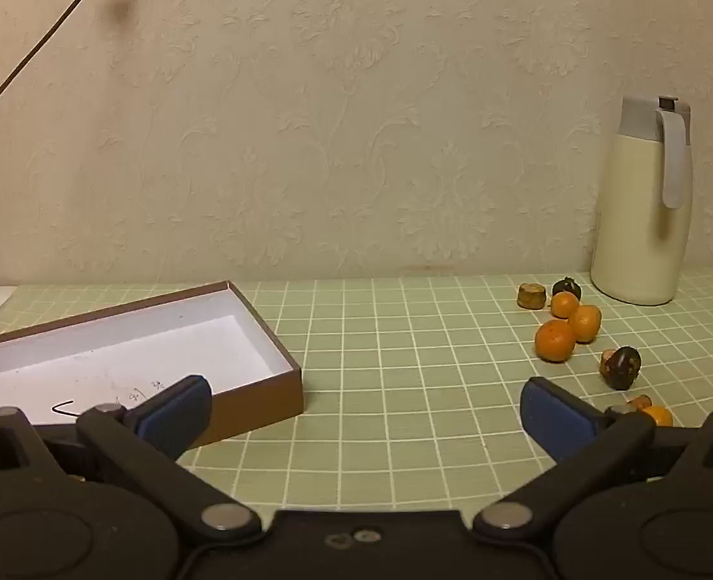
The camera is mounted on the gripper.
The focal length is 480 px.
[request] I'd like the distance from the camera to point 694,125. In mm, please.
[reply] approximately 575mm
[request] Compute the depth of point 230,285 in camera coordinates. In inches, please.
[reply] approximately 20.8in
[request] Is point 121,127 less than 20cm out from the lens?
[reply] nope
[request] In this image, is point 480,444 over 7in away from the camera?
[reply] yep
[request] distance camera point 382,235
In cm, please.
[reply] approximately 64.2cm
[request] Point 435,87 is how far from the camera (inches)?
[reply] approximately 22.2in
